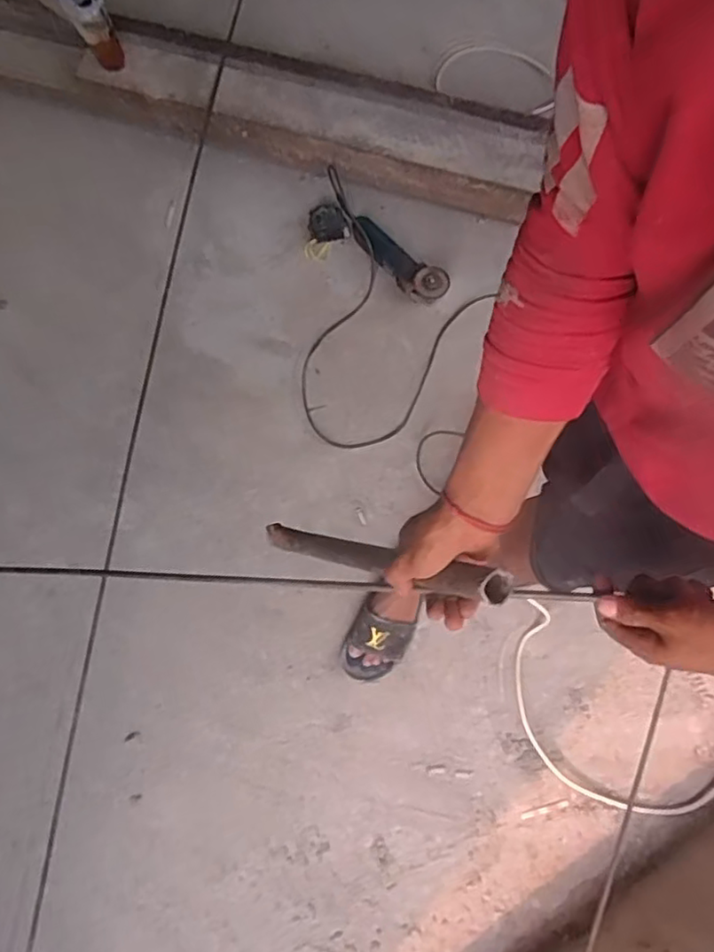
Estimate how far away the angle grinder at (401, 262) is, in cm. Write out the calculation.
Edge pixels: (352, 224), (447, 292)
True size ~ 25.2 cm
Size in pixels = sqrt((447 - 352)**2 + (292 - 224)**2) = 117 px
Focal length ~ 630 px
Distance from the camera = focal length * true size / size in pixels = 630 * 25.2 / 117 = 135.7 cm
